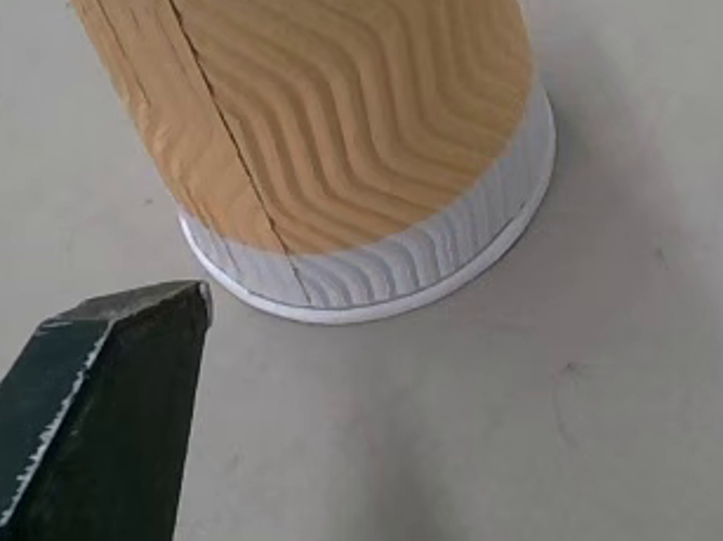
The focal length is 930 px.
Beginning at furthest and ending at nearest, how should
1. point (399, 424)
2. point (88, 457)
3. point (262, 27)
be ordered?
1. point (399, 424)
2. point (262, 27)
3. point (88, 457)

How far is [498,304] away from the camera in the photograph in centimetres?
15.7

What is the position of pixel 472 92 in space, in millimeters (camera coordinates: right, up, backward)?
(17, 27, -139)

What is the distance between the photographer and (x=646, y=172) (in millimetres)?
164

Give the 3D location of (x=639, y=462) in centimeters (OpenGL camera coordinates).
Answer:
(4.1, -2.9, -13.6)

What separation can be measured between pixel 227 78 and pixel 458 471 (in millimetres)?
68

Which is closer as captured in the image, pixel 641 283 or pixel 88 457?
pixel 88 457

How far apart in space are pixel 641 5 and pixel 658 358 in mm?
80

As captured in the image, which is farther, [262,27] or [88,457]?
[262,27]

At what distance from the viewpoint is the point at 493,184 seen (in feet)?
0.502

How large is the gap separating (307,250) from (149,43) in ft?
0.137

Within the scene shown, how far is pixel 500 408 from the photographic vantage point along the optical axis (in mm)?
146

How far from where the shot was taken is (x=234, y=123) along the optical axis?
0.129 m

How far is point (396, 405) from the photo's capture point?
15.1 cm

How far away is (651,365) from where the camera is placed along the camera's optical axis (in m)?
0.144

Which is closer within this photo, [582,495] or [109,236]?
[582,495]

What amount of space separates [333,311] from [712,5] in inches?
3.88

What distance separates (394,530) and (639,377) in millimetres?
45

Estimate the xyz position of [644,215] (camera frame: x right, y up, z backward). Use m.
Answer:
(0.049, 0.010, -0.159)

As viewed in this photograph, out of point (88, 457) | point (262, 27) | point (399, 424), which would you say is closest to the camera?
point (88, 457)

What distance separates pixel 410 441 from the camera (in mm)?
147

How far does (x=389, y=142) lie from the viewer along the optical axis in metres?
0.135
